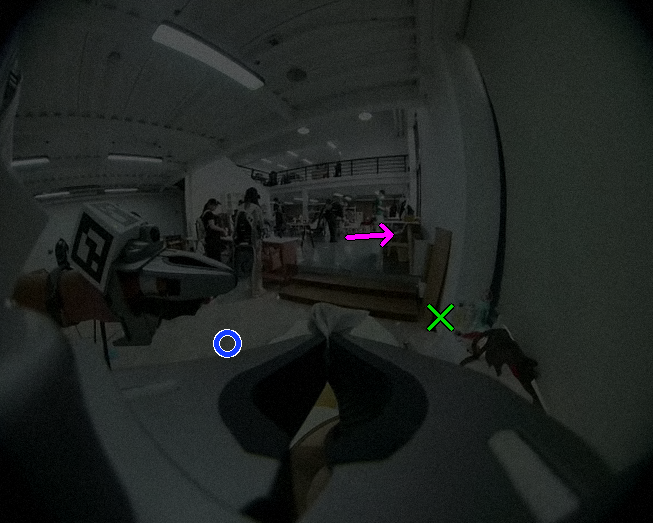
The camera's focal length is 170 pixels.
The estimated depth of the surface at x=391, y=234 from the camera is 2.9m.
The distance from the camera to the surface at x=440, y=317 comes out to 1.3m.
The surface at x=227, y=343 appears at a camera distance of 1.4m.
